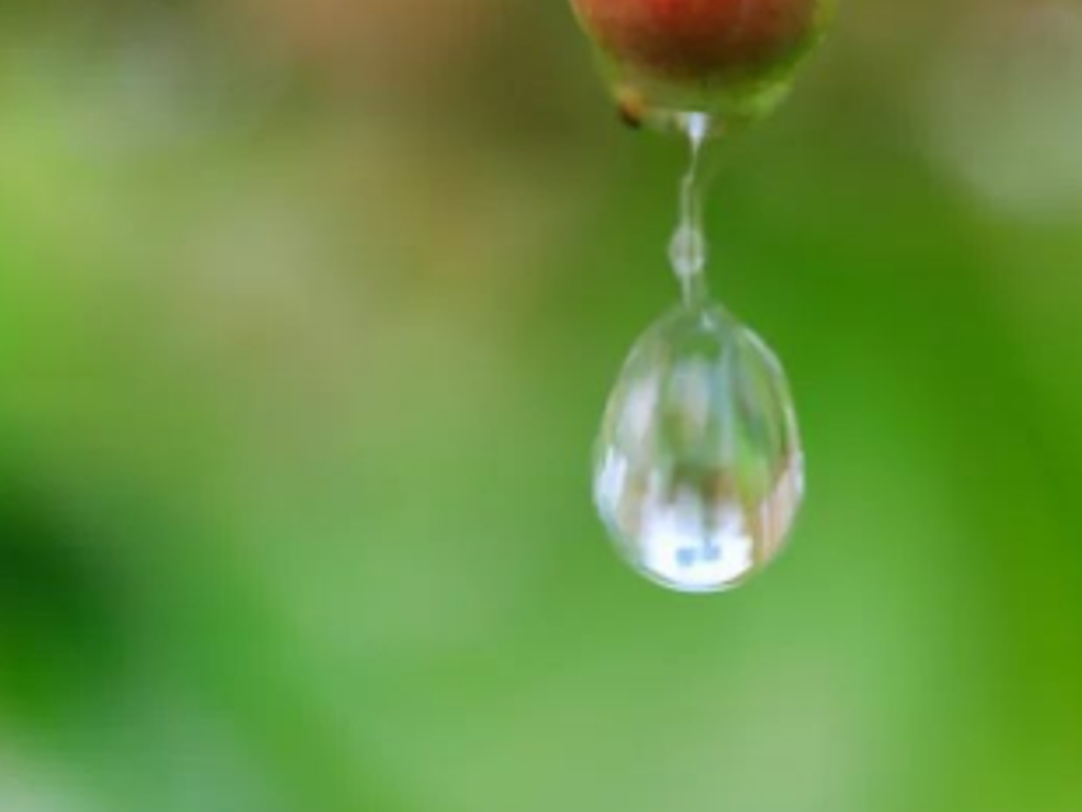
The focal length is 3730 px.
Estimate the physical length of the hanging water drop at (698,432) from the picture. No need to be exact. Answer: 12 millimetres
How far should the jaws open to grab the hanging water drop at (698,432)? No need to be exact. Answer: 5 millimetres
